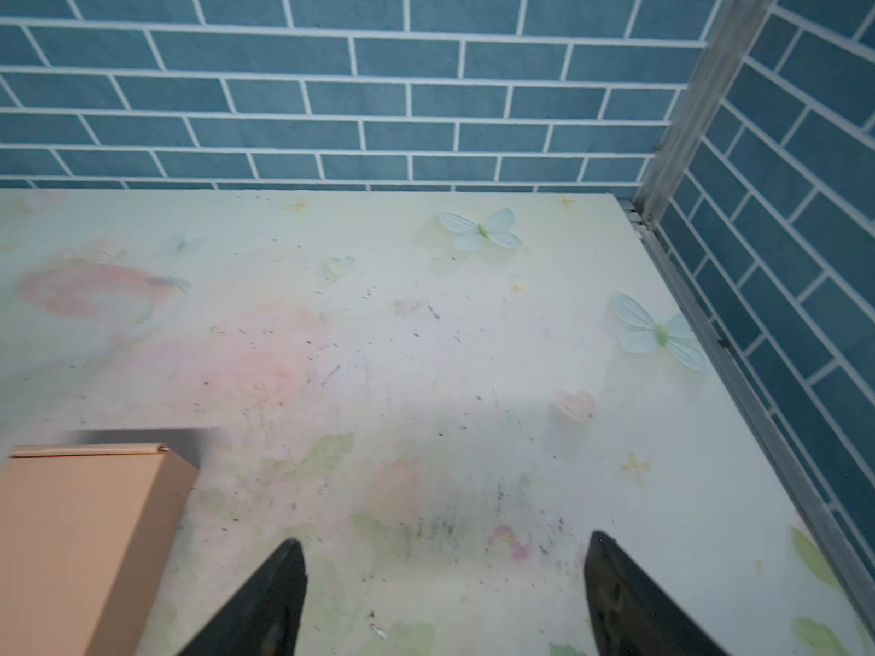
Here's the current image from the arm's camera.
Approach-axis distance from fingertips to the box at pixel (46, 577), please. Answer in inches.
2.7
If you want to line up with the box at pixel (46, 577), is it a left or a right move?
left
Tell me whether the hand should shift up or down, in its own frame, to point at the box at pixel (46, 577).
down
